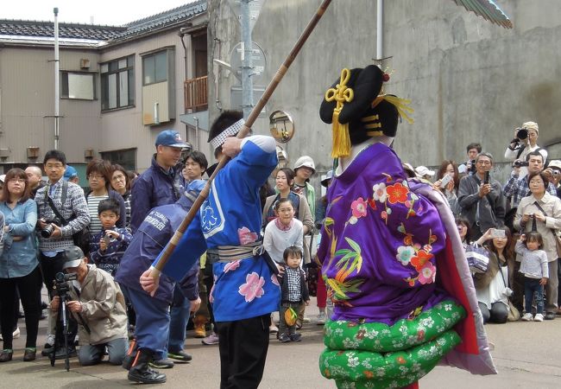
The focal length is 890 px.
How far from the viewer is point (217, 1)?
25.7m

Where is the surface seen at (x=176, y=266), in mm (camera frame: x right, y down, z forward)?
(-650, 451, 5551)

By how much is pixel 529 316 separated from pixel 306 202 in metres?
2.90

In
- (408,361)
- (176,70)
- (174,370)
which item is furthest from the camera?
(176,70)

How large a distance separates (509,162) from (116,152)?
19.6 meters

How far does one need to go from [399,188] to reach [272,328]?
5.84m

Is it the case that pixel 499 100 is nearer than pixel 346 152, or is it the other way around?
pixel 346 152

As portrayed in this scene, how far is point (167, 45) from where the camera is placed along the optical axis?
28.4 m

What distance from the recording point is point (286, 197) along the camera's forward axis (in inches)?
412

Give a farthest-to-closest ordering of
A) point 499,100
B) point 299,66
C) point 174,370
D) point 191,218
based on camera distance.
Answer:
1. point 299,66
2. point 499,100
3. point 174,370
4. point 191,218

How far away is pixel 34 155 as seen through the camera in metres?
31.3

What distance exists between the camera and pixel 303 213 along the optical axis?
34.7 ft

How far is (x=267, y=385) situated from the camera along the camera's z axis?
696cm

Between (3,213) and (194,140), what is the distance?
19394 millimetres

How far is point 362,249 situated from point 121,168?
22.4ft

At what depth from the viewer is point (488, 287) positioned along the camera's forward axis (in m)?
10.1

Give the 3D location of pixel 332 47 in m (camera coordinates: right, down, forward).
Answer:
(1.24, -3.46, 21.02)

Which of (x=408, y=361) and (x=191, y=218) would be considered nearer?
(x=408, y=361)

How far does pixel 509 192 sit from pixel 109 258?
5.34m

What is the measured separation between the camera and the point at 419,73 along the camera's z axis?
59.6ft

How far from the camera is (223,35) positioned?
83.9ft

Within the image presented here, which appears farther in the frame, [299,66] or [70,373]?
[299,66]

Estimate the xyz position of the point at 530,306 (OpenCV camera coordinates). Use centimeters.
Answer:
(292, 131, 1038)
